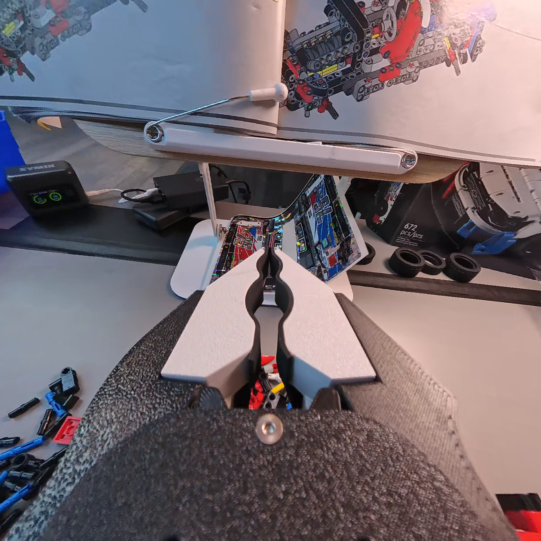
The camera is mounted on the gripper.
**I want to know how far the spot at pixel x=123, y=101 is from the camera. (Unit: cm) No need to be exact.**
Around 16 centimeters

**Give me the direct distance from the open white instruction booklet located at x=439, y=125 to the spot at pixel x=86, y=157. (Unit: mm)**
Around 685 millimeters

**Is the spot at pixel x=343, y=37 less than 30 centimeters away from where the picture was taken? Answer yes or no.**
Yes

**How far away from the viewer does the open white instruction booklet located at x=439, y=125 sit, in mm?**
Around 177 millimeters

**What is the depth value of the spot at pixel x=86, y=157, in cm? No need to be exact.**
Around 53 centimeters

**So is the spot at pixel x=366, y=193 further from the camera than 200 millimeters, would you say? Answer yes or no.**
Yes

